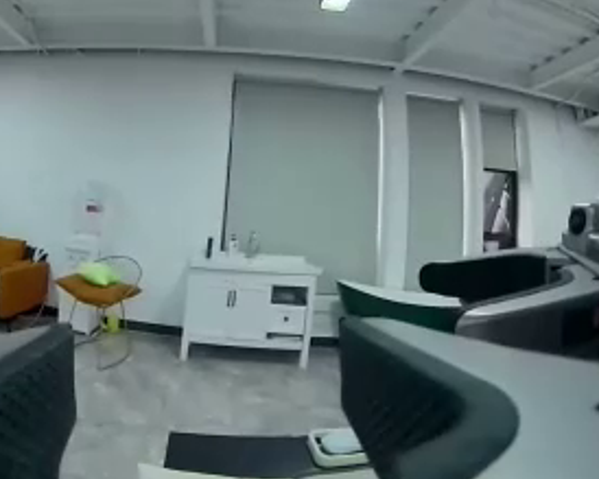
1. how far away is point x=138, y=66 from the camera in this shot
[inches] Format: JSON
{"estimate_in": 100.4}
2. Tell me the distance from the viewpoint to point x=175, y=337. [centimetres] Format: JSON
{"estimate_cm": 274.5}
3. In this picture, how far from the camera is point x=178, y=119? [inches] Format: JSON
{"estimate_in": 106.1}
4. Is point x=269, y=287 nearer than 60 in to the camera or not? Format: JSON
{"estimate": false}
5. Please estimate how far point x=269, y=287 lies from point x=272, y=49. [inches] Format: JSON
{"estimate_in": 81.1}
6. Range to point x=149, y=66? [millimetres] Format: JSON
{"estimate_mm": 2578}
